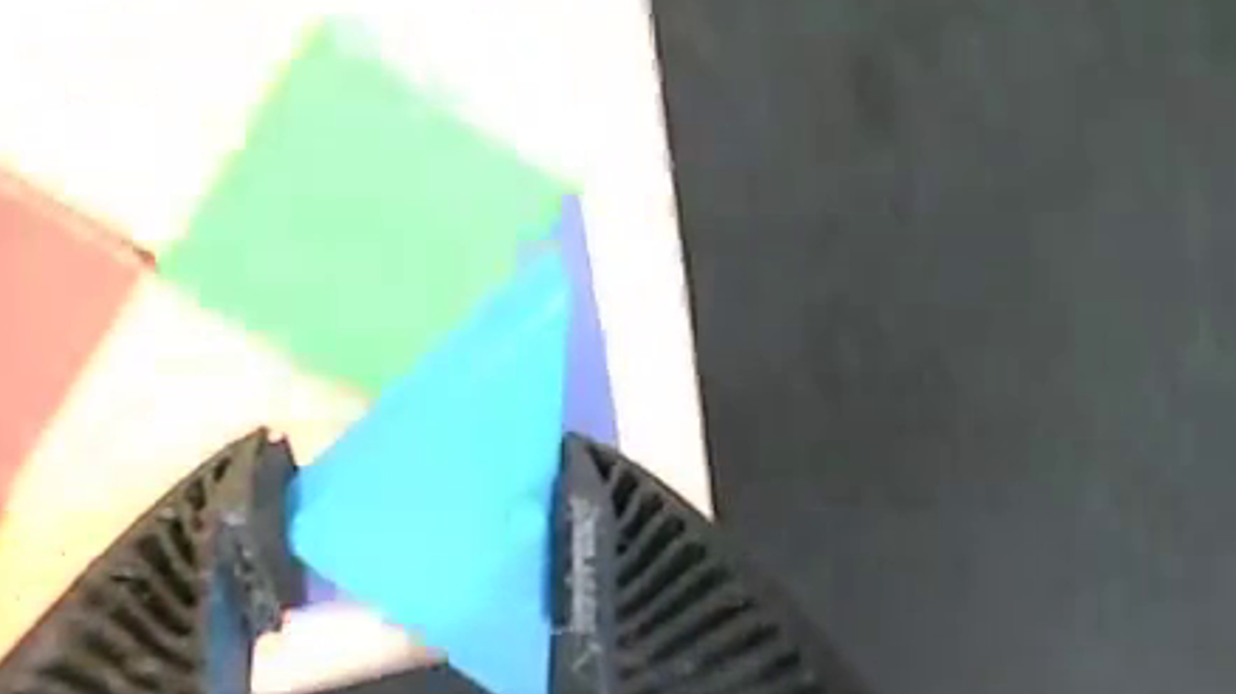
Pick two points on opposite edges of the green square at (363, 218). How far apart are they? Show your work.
Physical size ≈ 3.5 cm
Edges: (274, 342), (446, 105)
Size in the image = √((446 − 274)² + (342 − 105)²) = 293 px
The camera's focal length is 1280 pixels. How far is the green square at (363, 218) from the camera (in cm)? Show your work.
Distance = focal length × physical size ÷ size in the image = 1280 × 3.5 ÷ 293 = 15.3 cm
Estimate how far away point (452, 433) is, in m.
0.14
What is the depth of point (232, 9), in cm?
14.8
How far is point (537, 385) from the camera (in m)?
0.14
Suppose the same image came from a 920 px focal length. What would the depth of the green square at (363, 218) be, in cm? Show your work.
Distance = focal length × physical size ÷ size in the image = 920 × 3.5 ÷ 293 = 11.0 cm
